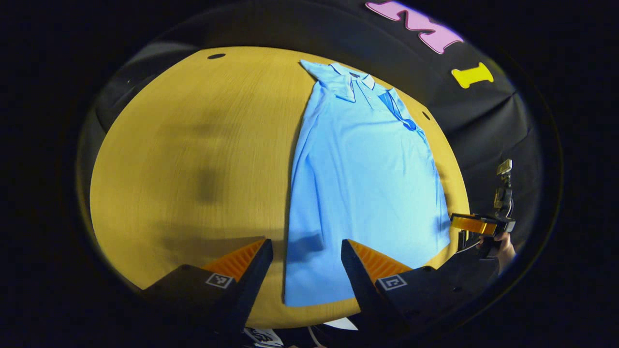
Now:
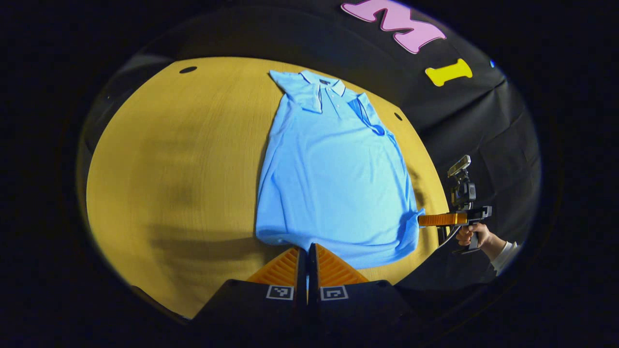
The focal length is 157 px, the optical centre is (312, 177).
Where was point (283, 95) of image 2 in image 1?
[316, 82]
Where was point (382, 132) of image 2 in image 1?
[413, 127]
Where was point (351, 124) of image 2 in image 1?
[383, 116]
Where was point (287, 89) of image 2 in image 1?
[319, 77]
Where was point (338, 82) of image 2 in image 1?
[368, 76]
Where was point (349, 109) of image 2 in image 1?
[381, 102]
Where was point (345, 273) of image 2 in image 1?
[388, 264]
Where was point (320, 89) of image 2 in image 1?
[352, 81]
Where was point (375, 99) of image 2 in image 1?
[404, 96]
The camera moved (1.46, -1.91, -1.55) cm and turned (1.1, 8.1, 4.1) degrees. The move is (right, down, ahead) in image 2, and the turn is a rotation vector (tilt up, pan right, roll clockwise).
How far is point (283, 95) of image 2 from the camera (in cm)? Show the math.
In image 1: (316, 82)
Lens distortion: too large to triangulate
Depth by eye ≈ 28.6 cm
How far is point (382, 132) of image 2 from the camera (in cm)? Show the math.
In image 1: (413, 127)
Lens distortion: too large to triangulate
Depth by eye ≈ 38.6 cm
